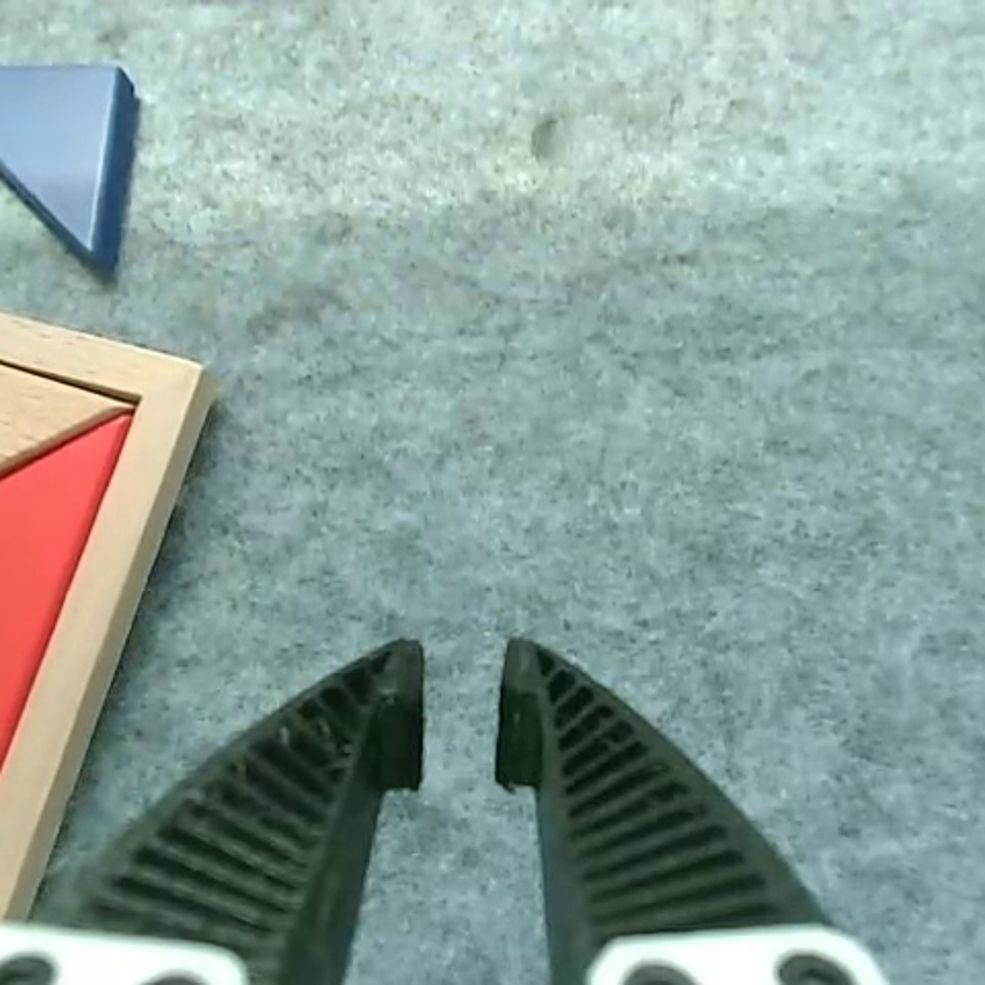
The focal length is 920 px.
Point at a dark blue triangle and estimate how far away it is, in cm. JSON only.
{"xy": [52, 128], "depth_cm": 19.5}
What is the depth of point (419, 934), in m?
0.161
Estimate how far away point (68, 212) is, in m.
0.190
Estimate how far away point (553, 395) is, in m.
0.186
